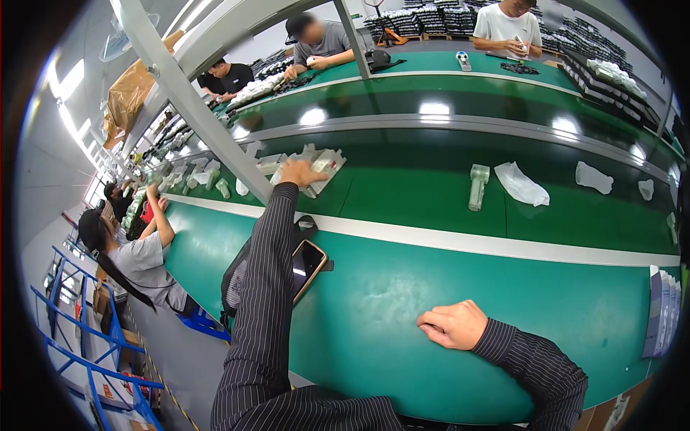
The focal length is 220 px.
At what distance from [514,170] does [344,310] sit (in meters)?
0.525

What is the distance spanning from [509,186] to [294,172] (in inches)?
20.49

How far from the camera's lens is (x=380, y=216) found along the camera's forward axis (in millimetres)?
515

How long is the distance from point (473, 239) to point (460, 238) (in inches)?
1.11

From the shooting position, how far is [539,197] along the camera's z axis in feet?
1.226

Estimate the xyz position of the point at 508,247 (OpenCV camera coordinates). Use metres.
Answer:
(0.303, 0.069, 0.365)

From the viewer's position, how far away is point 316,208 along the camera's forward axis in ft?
1.967

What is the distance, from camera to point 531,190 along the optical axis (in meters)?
0.396

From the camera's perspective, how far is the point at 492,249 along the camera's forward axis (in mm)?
373

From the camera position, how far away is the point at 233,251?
60.1cm

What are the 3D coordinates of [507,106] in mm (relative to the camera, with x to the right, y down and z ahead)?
(1085, -774, 1180)

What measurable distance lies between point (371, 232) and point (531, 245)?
0.361 metres

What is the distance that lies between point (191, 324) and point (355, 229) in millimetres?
1187

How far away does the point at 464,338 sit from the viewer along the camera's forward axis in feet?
0.914

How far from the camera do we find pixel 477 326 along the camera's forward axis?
281mm

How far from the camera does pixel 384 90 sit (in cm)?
104.2

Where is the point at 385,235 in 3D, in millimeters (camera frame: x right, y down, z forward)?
(58, 47, 462)
